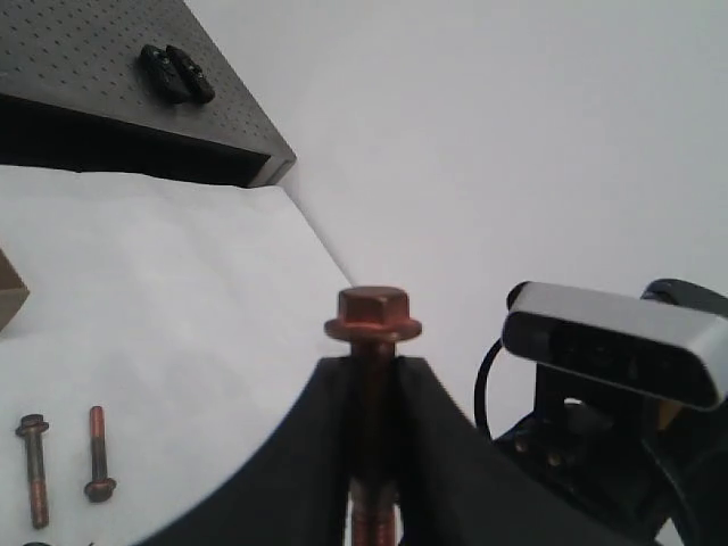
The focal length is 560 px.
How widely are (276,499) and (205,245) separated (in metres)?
0.64

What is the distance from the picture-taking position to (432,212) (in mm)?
808

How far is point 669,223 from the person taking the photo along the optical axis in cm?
65.5

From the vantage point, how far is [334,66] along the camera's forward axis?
884mm

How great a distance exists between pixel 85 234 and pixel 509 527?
0.57 metres

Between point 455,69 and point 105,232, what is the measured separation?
49.7 cm

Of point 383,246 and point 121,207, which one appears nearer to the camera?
point 121,207

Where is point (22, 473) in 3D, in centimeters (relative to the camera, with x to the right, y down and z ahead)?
(-22.6, 14.8, 37.3)

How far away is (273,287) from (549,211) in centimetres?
36.9

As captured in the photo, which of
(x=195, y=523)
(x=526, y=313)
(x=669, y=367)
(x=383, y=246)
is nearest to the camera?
(x=195, y=523)

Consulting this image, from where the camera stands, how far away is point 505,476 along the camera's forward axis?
7.3 centimetres

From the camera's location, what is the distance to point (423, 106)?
808 mm

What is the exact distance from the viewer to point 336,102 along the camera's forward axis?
34.87 inches

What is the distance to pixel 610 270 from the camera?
2.268ft

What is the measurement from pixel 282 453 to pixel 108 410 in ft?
1.40

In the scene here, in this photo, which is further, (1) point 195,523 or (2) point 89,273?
(2) point 89,273

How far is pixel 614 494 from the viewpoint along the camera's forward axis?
18.4 centimetres

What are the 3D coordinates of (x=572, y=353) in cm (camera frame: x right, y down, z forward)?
(7.3, 3.7, 19.7)

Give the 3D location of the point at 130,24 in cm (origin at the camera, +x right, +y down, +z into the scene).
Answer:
(-33.5, -32.1, 81.2)

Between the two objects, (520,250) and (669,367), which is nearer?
(669,367)

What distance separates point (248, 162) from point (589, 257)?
1.635 ft

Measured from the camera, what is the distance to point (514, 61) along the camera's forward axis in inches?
29.09

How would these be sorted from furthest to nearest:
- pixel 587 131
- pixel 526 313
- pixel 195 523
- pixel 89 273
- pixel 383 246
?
pixel 383 246 → pixel 587 131 → pixel 89 273 → pixel 526 313 → pixel 195 523
